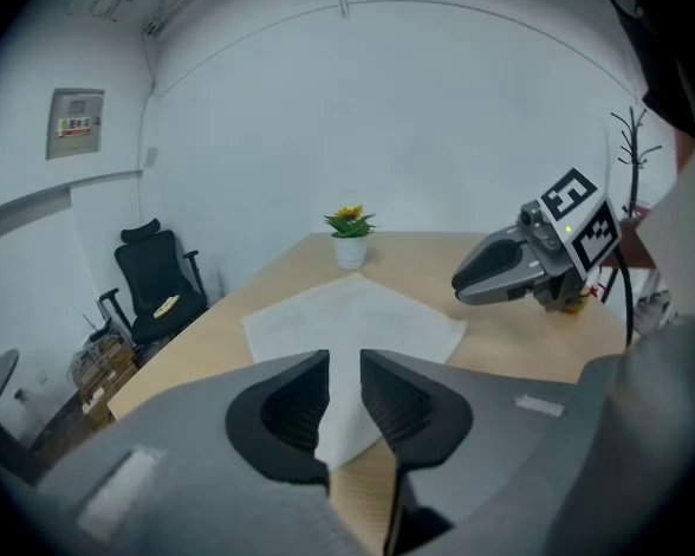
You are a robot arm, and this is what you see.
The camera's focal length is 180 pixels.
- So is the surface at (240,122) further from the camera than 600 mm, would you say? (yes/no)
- Yes.
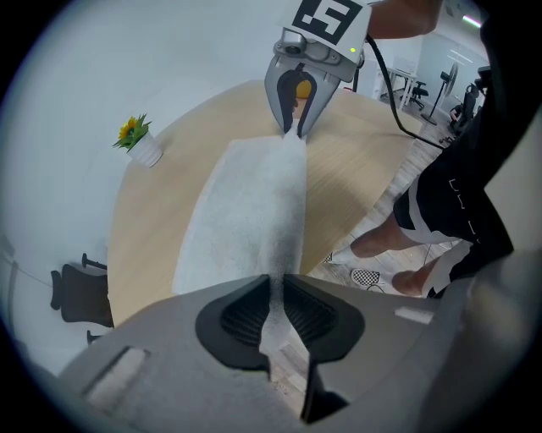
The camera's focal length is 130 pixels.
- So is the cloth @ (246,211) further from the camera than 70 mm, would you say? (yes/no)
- Yes.
